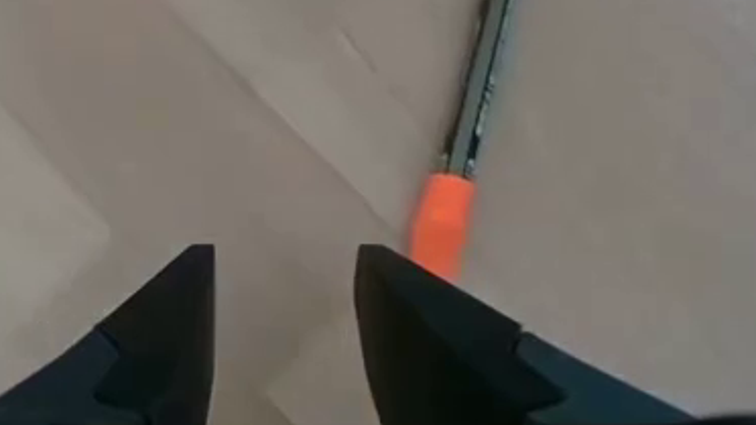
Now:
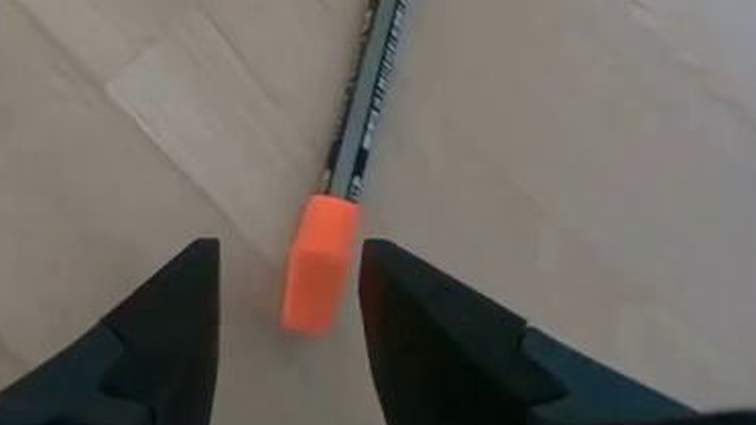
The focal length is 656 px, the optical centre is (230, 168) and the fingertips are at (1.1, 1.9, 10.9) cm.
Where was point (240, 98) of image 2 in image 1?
[368, 94]
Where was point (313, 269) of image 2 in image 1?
[435, 239]
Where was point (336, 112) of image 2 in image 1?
[451, 106]
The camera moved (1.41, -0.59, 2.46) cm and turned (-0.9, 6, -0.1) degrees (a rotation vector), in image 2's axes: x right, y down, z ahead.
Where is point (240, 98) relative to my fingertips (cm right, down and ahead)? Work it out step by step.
Same point in image 1: (368, 94)
Lens distortion: small
Without the rotation = (368, 94) rotated by (0.9, -6, 0.1) degrees = (298, 85)
Disparity in x = 298 - 240 = 58 px
Pixels from centre = 298 - 230 = 68 px
Depth = (focal length * move right - pixels from centre * move ahead) / disparity = (656 * 1.41 - 68 * 2.46) / 58 = (924.96 - 167.28) / 58 = 757.68 / 58 = 13.1 cm
Right of the camera = (x - centre x) * depth / focal length = (240 - 230) * 13.1 / 656 = 0.2 cm
Down from the camera = (y - centre y) * depth / focal length = (98 - 168) * 13.1 / 656 = -1.4 cm
From the fingertips = (right, down, depth) - fingertips = (0.2, -1.4, 13.1) - (1.1, 1.9, 10.9) = (-0.9, -3.3, 2.2) cm
Between the fingers? no
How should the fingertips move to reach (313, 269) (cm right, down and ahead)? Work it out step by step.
Same point in image 1: (435, 239)
Lens distortion: small
Without the rotation = (435, 239) rotated by (0.9, -6, 0.1) degrees = (361, 227)
Disparity in x = 361 - 313 = 48 px
Pixels from centre = 361 - 230 = 131 px
Depth = (focal length * move right - pixels from centre * move ahead) / disparity = (656 * 1.41 - 131 * 2.46) / 48 = (924.96 - 322.26) / 48 = 602.7 / 48 = 12.6 cm
Right of the camera = (x - centre x) * depth / focal length = (313 - 230) * 12.6 / 656 = 1.6 cm
Down from the camera = (y - centre y) * depth / focal length = (269 - 168) * 12.6 / 656 = 1.9 cm
From the fingertips = (right, down, depth) - fingertips = (1.6, 1.9, 12.6) - (1.1, 1.9, 10.9) = (0.5, 0.0, 1.7) cm
Between the fingers? no
